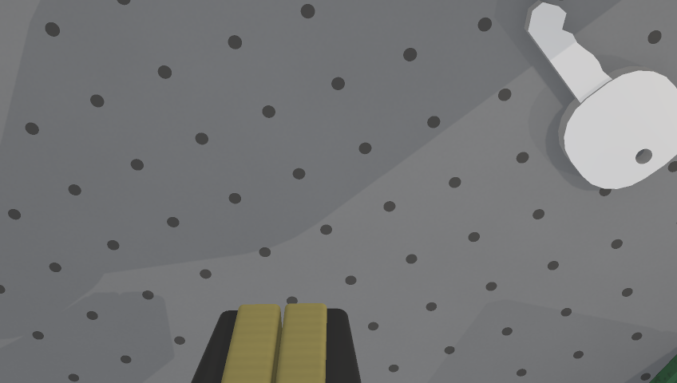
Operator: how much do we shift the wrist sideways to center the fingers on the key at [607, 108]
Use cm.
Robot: I'd say 7.1cm to the right.
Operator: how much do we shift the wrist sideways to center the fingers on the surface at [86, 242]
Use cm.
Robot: I'd say 5.6cm to the left.
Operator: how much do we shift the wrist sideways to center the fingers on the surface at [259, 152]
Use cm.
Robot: I'd say 1.0cm to the left.
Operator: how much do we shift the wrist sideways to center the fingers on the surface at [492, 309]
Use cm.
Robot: I'd say 5.3cm to the right.
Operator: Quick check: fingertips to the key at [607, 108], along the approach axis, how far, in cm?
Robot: The key at [607, 108]: 5.3cm.
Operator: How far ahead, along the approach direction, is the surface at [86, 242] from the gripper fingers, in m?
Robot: Close to 0.053m.
